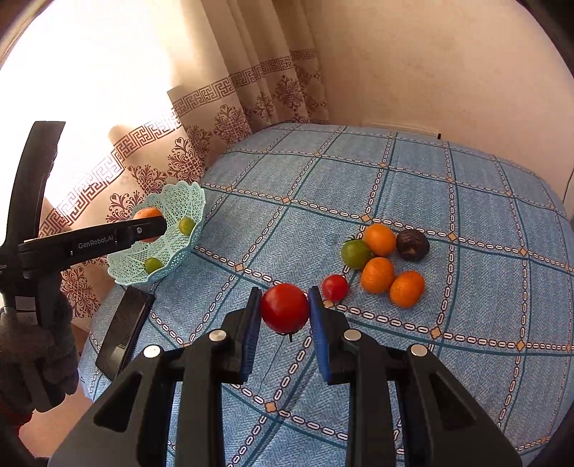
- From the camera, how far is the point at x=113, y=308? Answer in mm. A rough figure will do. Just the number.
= 292
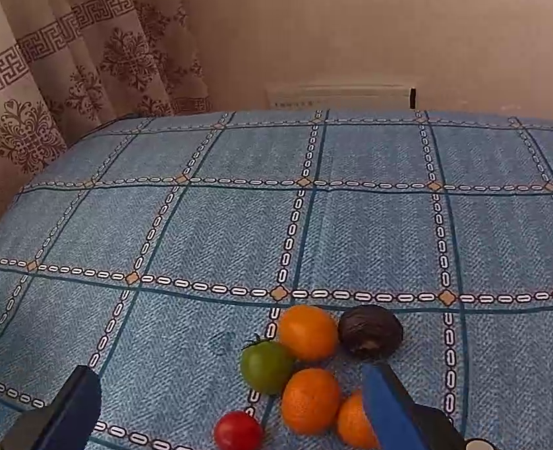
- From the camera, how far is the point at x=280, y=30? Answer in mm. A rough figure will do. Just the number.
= 996
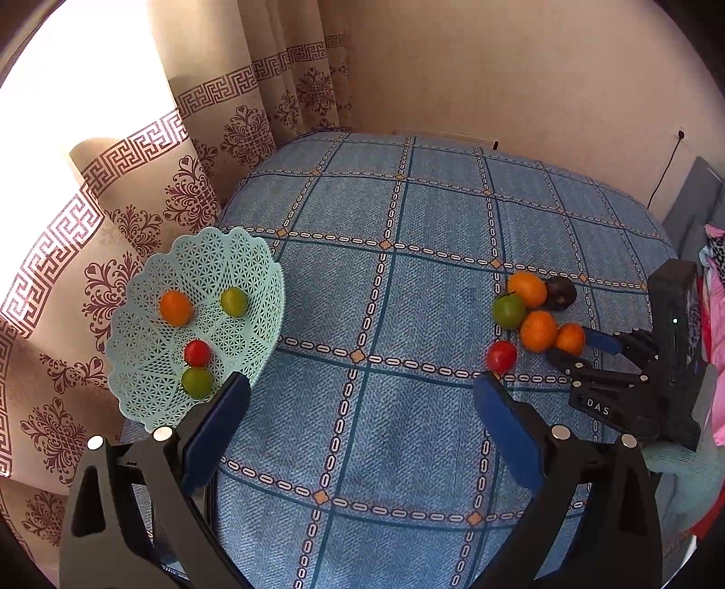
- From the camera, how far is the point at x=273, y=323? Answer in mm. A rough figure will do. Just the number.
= 237
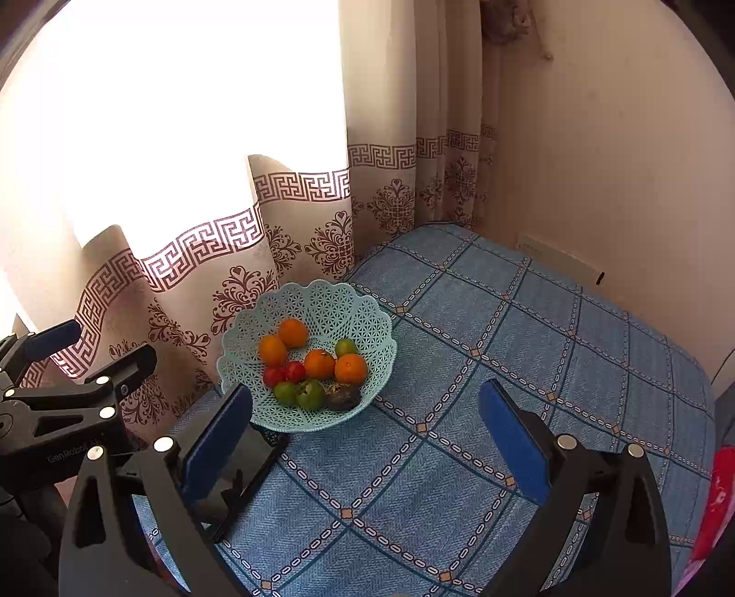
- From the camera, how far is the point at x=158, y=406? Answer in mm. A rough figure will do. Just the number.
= 305
